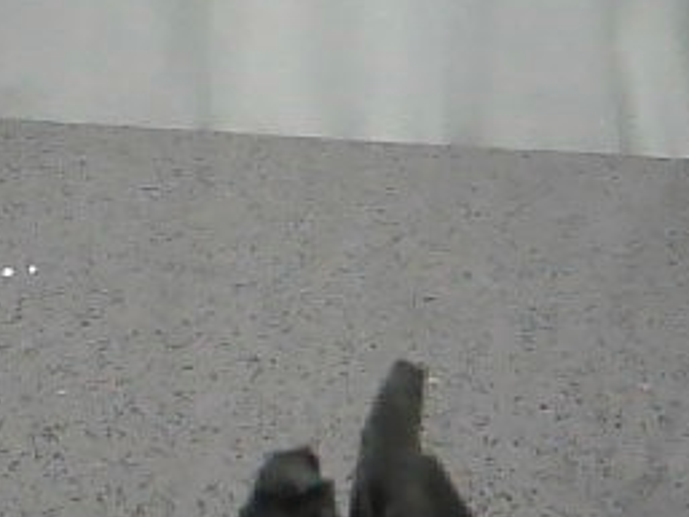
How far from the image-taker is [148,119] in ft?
2.590

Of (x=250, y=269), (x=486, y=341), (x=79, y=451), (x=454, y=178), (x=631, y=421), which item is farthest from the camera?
(x=454, y=178)

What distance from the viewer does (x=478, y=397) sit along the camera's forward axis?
559mm

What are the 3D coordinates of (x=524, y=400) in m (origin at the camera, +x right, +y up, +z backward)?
(0.077, -0.061, -0.559)

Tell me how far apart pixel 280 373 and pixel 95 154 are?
0.243 meters

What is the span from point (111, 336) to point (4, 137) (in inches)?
8.84

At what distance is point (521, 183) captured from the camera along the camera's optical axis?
756 mm

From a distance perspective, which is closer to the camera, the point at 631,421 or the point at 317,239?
the point at 631,421

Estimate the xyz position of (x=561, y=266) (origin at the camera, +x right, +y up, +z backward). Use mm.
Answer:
(111, -4, -671)

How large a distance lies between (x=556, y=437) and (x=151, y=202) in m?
0.271

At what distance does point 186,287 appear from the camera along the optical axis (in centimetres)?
62.5

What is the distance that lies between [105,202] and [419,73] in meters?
0.207

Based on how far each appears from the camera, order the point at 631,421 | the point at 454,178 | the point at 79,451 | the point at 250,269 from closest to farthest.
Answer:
the point at 79,451, the point at 631,421, the point at 250,269, the point at 454,178

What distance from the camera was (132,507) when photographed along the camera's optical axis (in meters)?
0.482

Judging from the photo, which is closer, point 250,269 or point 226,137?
point 250,269

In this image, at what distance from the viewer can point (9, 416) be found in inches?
20.68

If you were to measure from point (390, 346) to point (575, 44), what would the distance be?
273 mm

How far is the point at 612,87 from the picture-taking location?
2.592ft

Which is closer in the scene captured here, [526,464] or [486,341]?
[526,464]

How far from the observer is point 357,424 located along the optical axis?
0.538 meters

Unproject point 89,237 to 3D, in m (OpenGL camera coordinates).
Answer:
(-0.127, 0.011, -0.660)

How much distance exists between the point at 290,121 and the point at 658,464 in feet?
1.164

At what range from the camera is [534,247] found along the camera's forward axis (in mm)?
687
